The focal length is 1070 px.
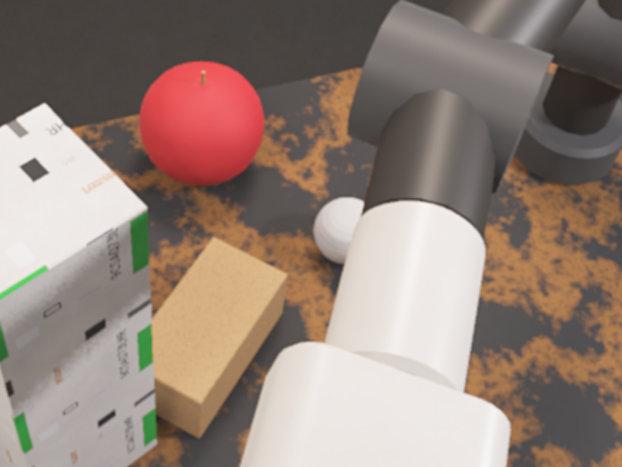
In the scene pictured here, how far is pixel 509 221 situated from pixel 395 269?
364 millimetres

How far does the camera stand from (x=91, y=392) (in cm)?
47.2

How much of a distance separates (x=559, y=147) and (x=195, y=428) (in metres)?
0.293

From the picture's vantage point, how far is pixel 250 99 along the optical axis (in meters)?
0.643

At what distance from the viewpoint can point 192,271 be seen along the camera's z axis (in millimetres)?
588

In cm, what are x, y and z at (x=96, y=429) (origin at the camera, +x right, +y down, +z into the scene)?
(-10.1, 9.3, 50.3)

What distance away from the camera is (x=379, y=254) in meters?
0.342

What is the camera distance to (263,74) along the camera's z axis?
1911 millimetres

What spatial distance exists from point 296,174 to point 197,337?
164mm

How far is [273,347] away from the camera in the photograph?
614mm

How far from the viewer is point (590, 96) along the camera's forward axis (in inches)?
25.92

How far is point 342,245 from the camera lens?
62.5cm

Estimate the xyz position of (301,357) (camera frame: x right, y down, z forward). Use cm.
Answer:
(-0.3, 3.6, 31.1)

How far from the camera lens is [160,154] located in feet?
2.089

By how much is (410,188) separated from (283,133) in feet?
1.176

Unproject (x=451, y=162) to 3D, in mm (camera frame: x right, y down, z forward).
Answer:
(48, -24, 365)
